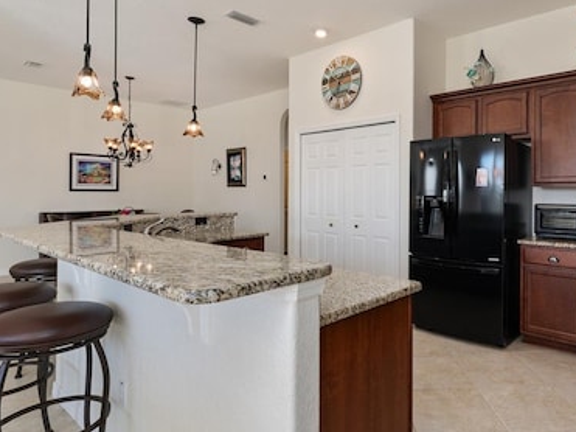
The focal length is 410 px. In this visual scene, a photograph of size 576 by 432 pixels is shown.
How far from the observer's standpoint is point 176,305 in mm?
1650

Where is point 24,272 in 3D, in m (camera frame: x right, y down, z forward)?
(-1.61, 0.34, 3.00)

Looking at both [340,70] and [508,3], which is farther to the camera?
[340,70]

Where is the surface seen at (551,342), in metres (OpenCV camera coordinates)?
(2.07, 1.00, 2.88)

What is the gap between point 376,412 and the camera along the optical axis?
1464 millimetres

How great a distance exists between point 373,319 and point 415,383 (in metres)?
1.51

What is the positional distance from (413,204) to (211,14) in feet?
8.33

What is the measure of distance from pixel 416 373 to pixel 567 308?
4.13 feet

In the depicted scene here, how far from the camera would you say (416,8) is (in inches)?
131

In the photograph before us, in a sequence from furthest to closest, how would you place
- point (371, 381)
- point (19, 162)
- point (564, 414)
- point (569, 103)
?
point (19, 162)
point (569, 103)
point (564, 414)
point (371, 381)

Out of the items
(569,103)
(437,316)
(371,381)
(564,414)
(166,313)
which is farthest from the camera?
(437,316)

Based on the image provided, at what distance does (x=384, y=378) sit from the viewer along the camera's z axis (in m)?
1.48

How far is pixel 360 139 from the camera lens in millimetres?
4111

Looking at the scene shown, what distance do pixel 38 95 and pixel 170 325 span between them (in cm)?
663

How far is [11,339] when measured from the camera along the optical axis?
67.0 inches

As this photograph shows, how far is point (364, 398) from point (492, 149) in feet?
7.55

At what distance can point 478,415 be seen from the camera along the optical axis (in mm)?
2200

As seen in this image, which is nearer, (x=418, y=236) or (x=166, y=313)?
(x=166, y=313)

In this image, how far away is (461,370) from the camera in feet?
9.02

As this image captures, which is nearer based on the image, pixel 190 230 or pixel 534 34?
pixel 534 34

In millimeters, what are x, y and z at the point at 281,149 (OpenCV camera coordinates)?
(-28, -1066, 6568)

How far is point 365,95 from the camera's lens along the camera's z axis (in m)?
3.99

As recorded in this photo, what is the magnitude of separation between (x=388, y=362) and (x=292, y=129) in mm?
3696
